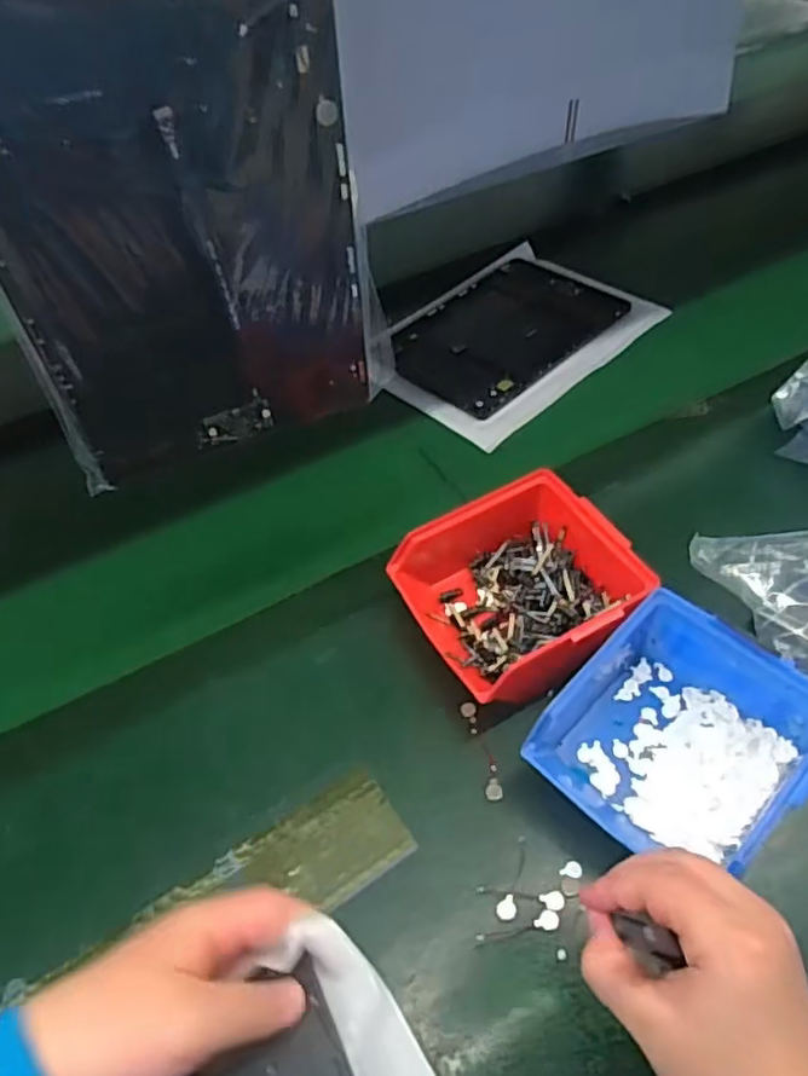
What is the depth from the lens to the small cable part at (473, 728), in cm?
45.7
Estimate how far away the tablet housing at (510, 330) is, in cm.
75.0
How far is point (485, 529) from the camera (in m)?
0.463
